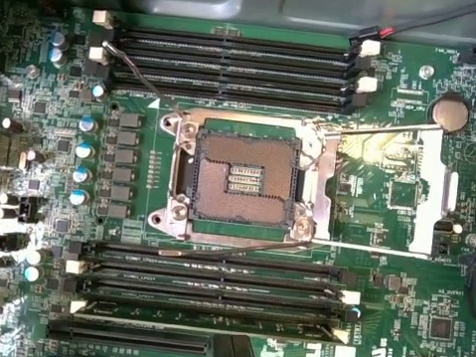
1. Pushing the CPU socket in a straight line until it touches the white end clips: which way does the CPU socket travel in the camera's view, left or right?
Right.
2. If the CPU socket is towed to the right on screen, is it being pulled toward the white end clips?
Yes.
